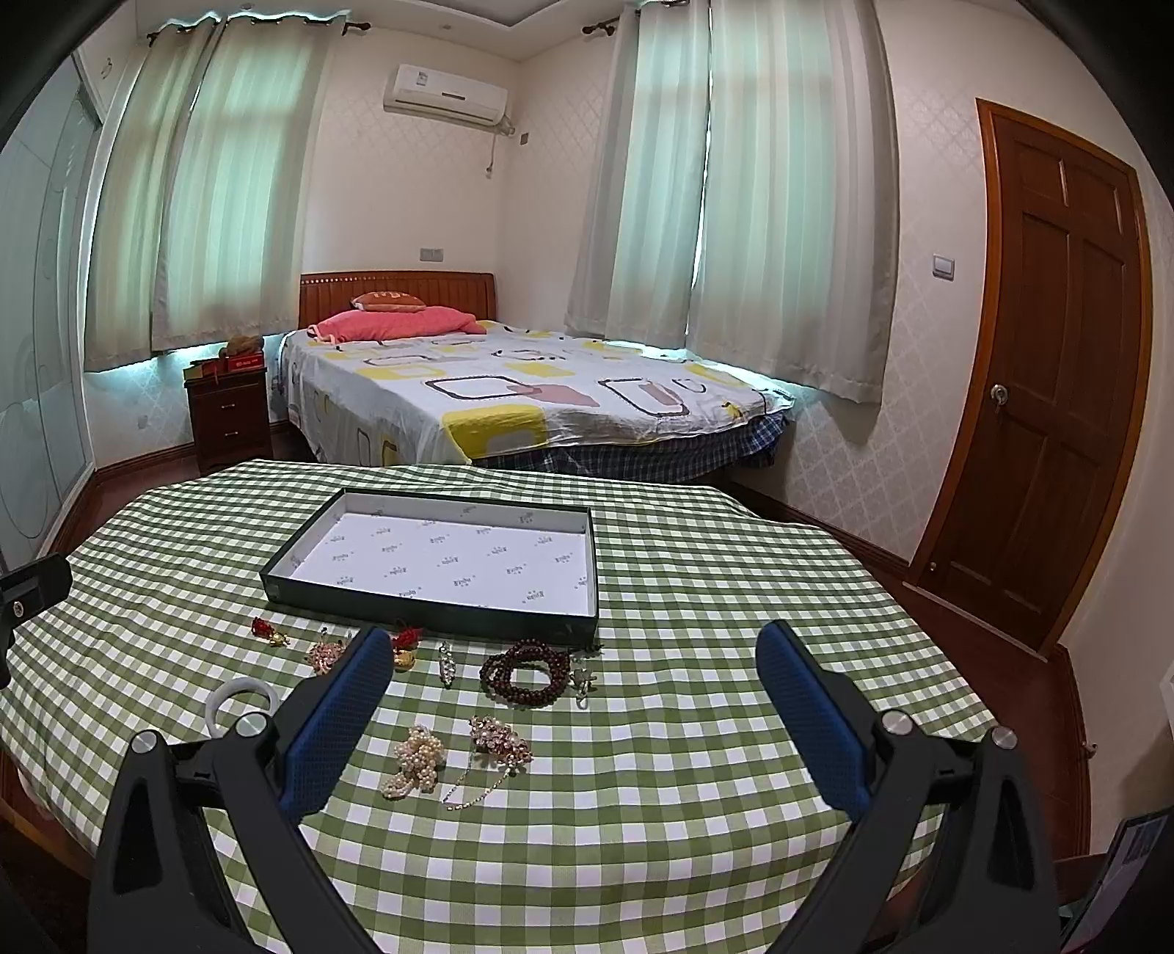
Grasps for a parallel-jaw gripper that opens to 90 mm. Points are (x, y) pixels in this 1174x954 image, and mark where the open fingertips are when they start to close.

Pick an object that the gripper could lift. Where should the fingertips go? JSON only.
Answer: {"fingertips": [[385, 746], [458, 762]]}

